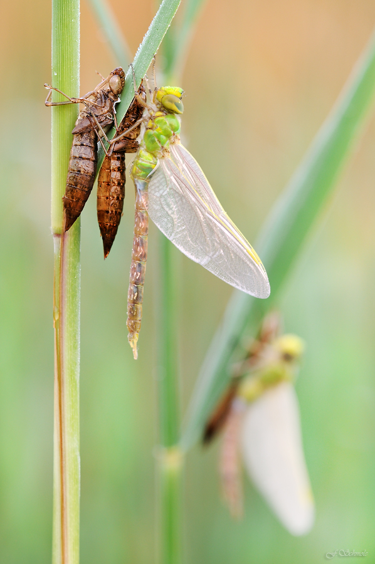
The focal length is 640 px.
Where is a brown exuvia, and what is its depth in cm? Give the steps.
Position in the image: (88, 140)
Edges: (64, 230), (116, 68)
Size in the image = sqrt((116 - 64)^2 + (230 - 68)^2) = 170 px
Actual size: about 4.8 cm
Depth = focal length * actual size / size in the image = 640 * 4.8 / 170 = 18.1 cm
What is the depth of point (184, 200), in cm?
22.4
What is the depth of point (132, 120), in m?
0.224
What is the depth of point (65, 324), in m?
0.168
